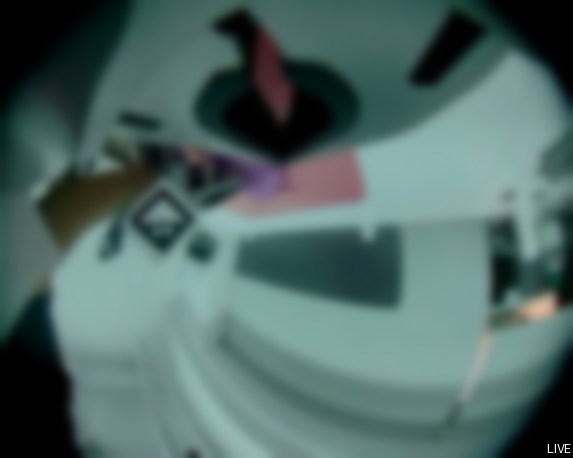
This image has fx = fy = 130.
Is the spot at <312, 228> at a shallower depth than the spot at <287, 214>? no
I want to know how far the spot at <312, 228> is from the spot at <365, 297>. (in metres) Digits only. 0.306
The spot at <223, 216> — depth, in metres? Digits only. 0.563
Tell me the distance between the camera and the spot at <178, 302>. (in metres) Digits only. 1.571
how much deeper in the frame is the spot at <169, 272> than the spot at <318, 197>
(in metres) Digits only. 1.255
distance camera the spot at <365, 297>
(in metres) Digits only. 0.325
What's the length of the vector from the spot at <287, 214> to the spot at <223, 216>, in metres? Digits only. 0.303
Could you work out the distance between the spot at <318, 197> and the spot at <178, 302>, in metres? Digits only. 2.392
